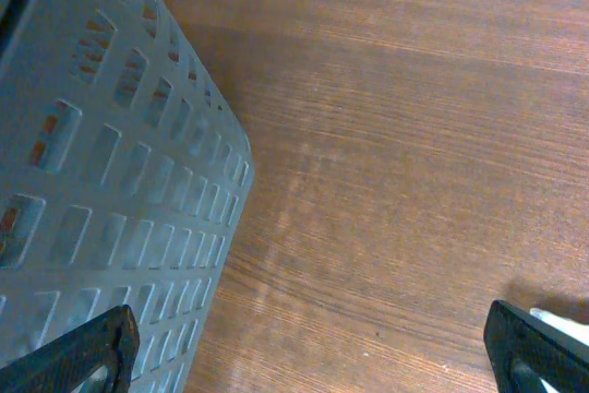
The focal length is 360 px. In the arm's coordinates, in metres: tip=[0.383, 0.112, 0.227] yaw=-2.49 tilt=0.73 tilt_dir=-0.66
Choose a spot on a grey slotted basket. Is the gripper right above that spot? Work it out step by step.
Grey slotted basket: at (108, 157)
Where the gripper would land: (371, 298)
Offset right in the picture: about -0.100 m
Offset up in the picture: about 0.064 m
Picture right, in the arm's axes = (cos(yaw), sin(yaw)) = (cos(-2.49), sin(-2.49)) = (-0.795, -0.606)
Picture up, in the arm's axes = (-sin(yaw), cos(yaw)) = (0.606, -0.795)
Move = offset right * picture right + offset up * picture up = -0.100 * (-0.795, -0.606) + 0.064 * (0.606, -0.795) = (0.118, 0.010) m
Goal = tip + move = (0.383, 0.112) + (0.118, 0.010) = (0.501, 0.122) m
Length of the move = sqrt(0.118^2 + 0.010^2) = 0.118 m
Lined up (within 0.02 m)? 0.118 >= 0.02, so no
